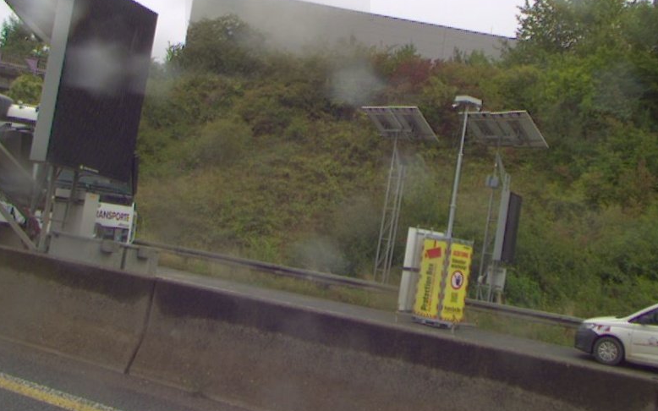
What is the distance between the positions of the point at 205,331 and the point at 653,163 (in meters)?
29.0

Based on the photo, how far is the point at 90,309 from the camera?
7312 mm

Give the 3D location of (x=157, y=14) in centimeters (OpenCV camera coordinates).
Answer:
(-206, -221, 994)

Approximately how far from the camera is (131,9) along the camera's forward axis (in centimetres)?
970

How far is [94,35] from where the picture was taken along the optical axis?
9248 mm

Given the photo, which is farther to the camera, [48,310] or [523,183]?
[523,183]

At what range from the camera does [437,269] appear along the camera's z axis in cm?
2238

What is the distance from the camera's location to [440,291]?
72.3 ft

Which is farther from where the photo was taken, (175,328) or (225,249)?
(225,249)

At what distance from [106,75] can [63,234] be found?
188cm

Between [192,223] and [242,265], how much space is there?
7.52 m

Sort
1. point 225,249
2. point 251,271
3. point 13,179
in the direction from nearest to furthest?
point 13,179 < point 251,271 < point 225,249

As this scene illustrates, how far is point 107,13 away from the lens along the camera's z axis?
934 centimetres

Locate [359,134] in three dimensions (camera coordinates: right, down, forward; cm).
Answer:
(143, -327, 3984)

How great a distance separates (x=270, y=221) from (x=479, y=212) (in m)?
9.07

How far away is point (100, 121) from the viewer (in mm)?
9465

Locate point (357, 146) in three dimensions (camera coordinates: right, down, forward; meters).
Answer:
(1.31, -2.66, 39.57)

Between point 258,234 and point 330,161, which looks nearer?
point 258,234

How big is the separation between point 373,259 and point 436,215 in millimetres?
2976

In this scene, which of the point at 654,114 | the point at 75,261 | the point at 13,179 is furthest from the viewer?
the point at 654,114

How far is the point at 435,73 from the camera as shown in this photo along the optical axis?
137 feet

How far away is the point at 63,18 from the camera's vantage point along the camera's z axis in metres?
8.97

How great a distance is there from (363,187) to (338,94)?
864 centimetres
